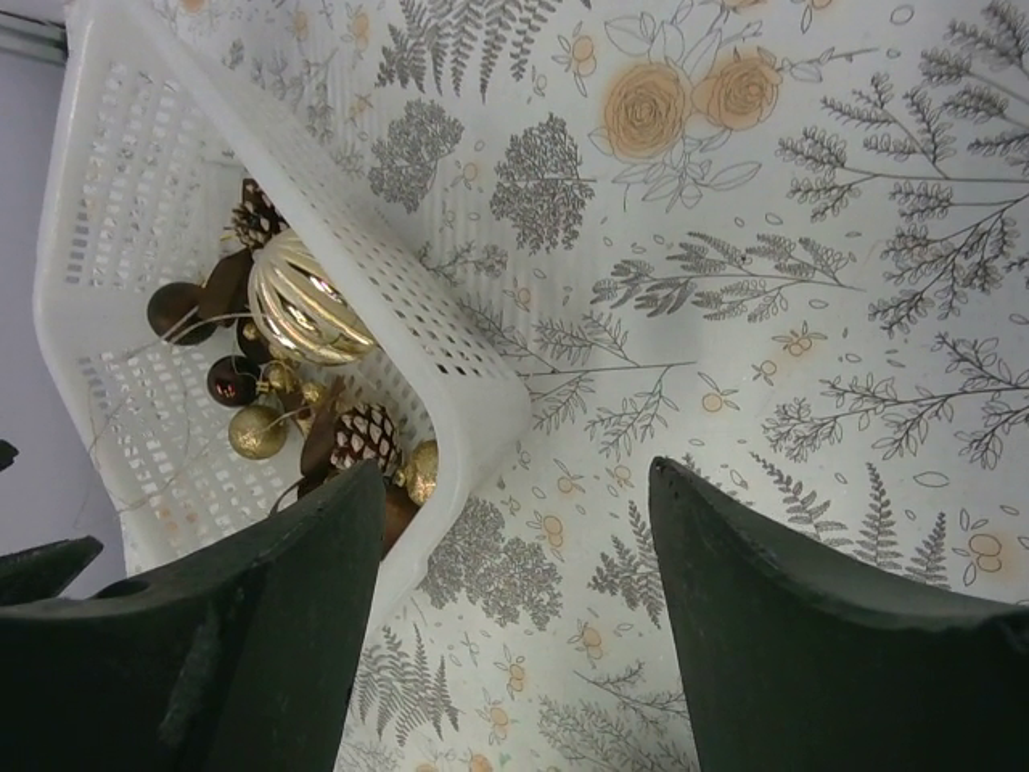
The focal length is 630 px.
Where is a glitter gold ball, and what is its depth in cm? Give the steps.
Position in the image: (254, 435)
Opposite edges: (229, 432), (286, 432)
Apparent size = 286 - 229 = 57 px
Real size ≈ 3.9 cm
Distance = focal length * real size / apparent size = 630 * 3.9 / 57 = 43.1 cm
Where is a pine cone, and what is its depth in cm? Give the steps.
Position in the image: (365, 430)
Opposite edges: (336, 433), (400, 442)
Apparent size = sqrt((400 - 336)^2 + (442 - 433)^2) = 65 px
Real size ≈ 3.5 cm
Distance = focal length * real size / apparent size = 630 * 3.5 / 65 = 33.9 cm
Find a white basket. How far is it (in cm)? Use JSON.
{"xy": [155, 119], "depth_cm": 36.2}
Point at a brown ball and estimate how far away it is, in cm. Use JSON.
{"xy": [177, 298], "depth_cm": 44.1}
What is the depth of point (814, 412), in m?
0.244
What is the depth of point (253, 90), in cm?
34.8
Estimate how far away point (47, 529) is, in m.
0.691
